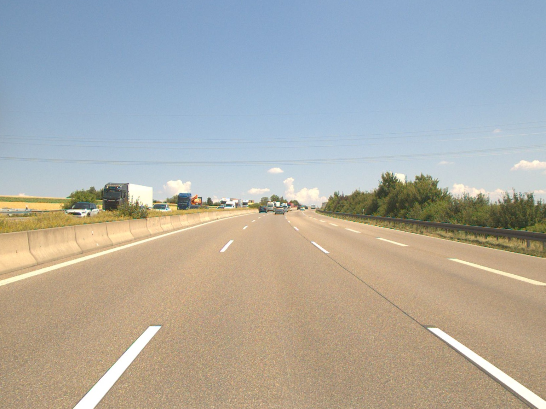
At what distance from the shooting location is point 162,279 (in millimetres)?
11954

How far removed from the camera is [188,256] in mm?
17699

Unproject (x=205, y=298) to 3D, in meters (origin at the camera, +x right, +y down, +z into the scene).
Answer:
(-1.13, 1.50, 9.57)

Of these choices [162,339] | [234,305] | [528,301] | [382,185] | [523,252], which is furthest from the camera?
[382,185]

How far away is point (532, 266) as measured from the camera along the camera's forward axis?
16.3 m

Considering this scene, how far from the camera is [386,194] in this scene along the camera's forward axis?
248ft

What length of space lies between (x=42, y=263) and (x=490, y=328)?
10.8m

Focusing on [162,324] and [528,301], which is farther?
[528,301]

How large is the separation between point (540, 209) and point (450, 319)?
27252 mm

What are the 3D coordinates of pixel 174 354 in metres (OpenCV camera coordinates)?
(-1.03, 1.50, 5.99)

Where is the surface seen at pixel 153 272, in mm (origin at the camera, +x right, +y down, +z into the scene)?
(-2760, 1498, 13137)

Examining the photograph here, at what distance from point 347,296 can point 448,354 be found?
12.7 feet

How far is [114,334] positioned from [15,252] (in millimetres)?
7367

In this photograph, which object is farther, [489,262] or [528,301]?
[489,262]

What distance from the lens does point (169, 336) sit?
678cm

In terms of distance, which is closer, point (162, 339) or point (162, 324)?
point (162, 339)

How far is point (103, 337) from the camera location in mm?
6743

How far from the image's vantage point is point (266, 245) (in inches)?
906

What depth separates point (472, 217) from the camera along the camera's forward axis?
3735 centimetres

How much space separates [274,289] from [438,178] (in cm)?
4641

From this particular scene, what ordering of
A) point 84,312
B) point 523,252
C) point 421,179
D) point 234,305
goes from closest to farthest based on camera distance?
point 84,312 < point 234,305 < point 523,252 < point 421,179

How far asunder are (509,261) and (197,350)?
46.7ft

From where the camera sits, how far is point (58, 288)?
10.5 metres
